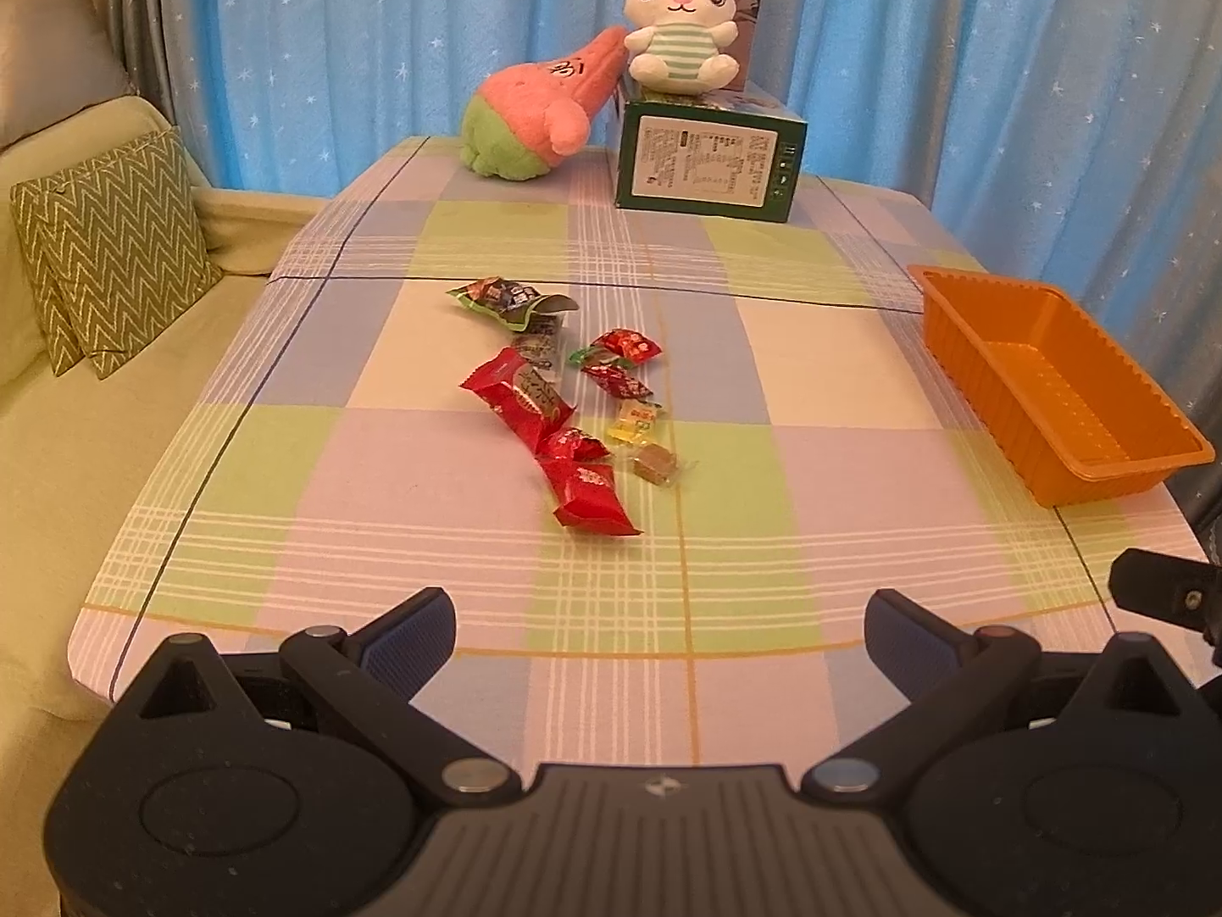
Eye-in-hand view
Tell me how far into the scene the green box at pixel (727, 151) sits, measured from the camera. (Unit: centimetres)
64 centimetres
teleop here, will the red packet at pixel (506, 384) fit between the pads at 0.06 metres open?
yes
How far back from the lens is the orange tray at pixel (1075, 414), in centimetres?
51 centimetres
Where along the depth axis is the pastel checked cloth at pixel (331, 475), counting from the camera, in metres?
0.35 metres
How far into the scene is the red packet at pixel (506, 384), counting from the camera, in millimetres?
373 millimetres
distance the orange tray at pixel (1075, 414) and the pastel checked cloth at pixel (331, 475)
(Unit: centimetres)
62 centimetres
